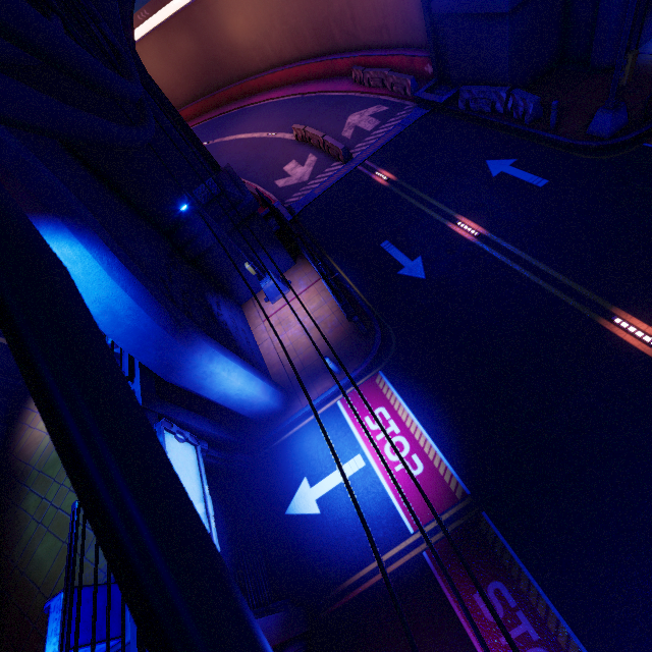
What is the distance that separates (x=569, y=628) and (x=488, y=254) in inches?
395

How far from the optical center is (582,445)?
307 inches

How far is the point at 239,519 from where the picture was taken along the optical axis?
9922 millimetres

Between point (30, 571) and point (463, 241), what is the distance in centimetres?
1556

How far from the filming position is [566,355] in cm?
892

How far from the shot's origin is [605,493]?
7215 mm

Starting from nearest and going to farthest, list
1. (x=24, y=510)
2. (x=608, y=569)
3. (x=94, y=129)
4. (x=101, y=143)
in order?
(x=94, y=129) < (x=101, y=143) < (x=608, y=569) < (x=24, y=510)

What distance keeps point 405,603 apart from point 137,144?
10.2m

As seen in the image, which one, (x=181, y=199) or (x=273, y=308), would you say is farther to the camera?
(x=273, y=308)

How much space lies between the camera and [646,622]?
20.0ft

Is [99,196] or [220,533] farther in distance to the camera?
[99,196]

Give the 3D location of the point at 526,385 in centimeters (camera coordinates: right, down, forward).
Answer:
(551, 164, 898)

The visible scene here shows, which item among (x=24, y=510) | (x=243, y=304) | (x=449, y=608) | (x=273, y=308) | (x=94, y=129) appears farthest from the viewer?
(x=243, y=304)

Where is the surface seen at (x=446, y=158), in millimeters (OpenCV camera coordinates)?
(5627, -7811, 15195)

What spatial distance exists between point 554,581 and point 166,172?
51.5ft

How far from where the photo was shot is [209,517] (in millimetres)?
7477

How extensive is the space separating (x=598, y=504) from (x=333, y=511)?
639 centimetres

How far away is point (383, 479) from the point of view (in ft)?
30.7

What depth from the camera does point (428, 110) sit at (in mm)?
17641

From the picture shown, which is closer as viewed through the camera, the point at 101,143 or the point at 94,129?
the point at 94,129

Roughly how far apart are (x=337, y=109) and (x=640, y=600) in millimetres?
26800

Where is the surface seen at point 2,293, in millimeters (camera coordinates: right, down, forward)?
(-537, -53, 541)

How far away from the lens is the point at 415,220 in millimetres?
14039
